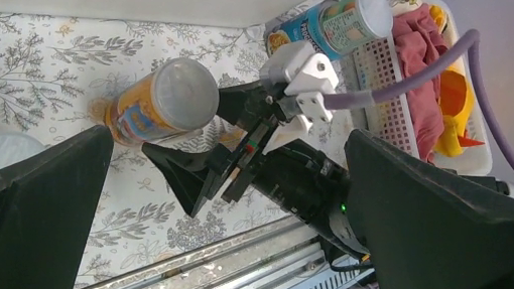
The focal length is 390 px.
### Along the approach axis only, how far from the fingertips to the white lid at x=374, y=7, in millimetres? Format: JSON
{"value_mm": 312}

### By how much, and which way, is the white lid at x=374, y=7 off to the side of the gripper, in millimetres? Format: JSON Positive means left.
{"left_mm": -182}

